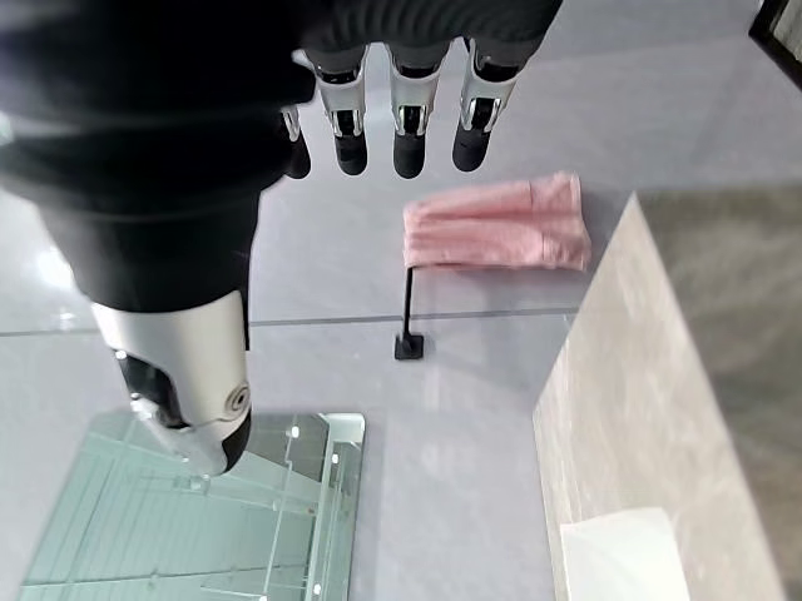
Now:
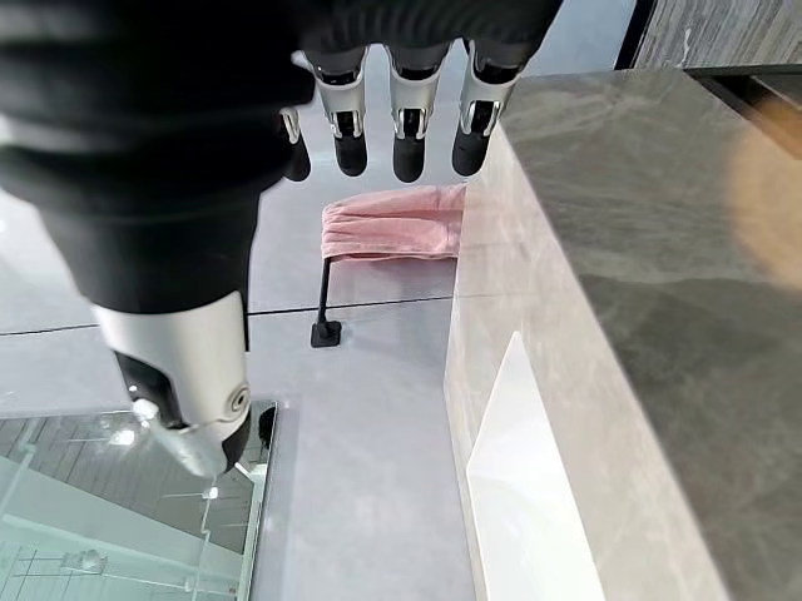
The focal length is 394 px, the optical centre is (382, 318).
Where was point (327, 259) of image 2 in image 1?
[410, 268]
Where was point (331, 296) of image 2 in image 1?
[414, 306]
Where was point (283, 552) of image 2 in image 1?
[374, 567]
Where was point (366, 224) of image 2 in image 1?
[451, 228]
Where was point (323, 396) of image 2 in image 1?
[408, 413]
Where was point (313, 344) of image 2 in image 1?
[397, 357]
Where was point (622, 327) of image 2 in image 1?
out of view
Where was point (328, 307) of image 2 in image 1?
[412, 318]
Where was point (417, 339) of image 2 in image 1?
[504, 357]
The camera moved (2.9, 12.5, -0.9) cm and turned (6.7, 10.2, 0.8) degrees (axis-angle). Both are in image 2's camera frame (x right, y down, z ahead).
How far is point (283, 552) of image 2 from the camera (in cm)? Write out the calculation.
Same point in image 1: (374, 567)
Lens distortion: small
Without the rotation = (374, 567) rotated by (-6.7, -10.2, -0.8) degrees = (303, 644)
Disparity in y = 644 - 552 = 92 px
Pixels from centre = 644 - 318 = 326 px
Depth = (focal length * move down - pixels from centre * move ahead) / disparity = (394 * 12.5 - 326 * (-0.9)) / 92 = (4925 - (-293.4)) / 92 = 5218.4 / 92 = 56.7 cm
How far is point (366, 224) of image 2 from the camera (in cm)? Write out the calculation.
Same point in image 1: (451, 228)
Lens distortion: small
Without the rotation = (451, 228) rotated by (-6.7, -10.2, -0.8) degrees = (379, 276)
Disparity in y = 276 - 224 = 52 px
Pixels from centre = 276 - 318 = -42 px
Depth = (focal length * move down - pixels from centre * move ahead) / disparity = (394 * 12.5 - (-42) * (-0.9)) / 52 = (4925 - 37.8) / 52 = 4887.2 / 52 = 94.0 cm
